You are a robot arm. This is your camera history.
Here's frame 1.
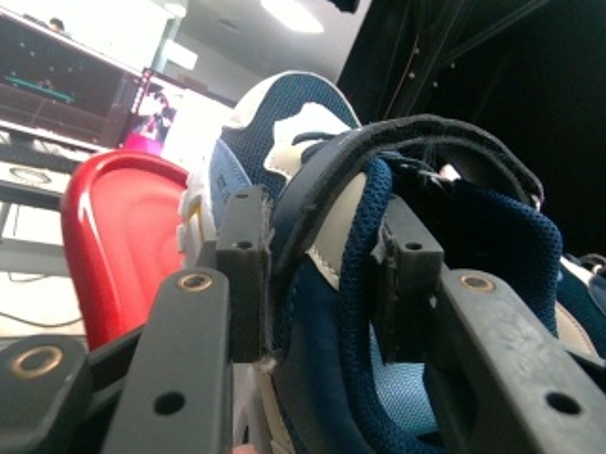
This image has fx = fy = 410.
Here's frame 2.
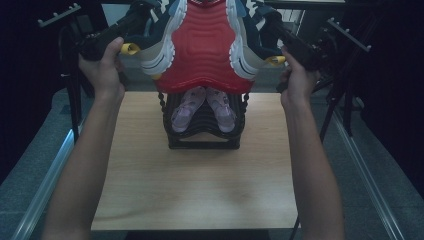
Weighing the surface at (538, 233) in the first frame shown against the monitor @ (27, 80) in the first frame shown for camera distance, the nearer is the surface at (538, 233) in the first frame shown.
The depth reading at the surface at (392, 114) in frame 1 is 152.0 cm.
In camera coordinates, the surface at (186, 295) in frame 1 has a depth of 7.2 cm.
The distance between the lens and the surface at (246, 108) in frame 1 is 17.2 cm.
